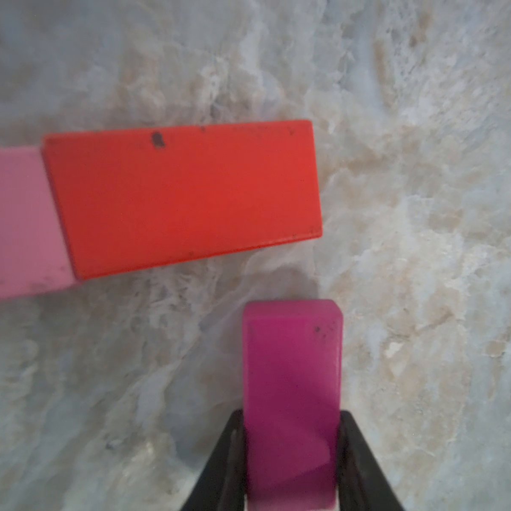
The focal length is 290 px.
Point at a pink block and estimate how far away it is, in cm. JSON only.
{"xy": [294, 332], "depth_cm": 8.2}
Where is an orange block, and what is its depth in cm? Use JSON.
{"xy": [166, 196], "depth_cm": 6.8}
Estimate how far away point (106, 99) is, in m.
0.075
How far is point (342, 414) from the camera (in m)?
0.089
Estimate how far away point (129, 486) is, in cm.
9.0
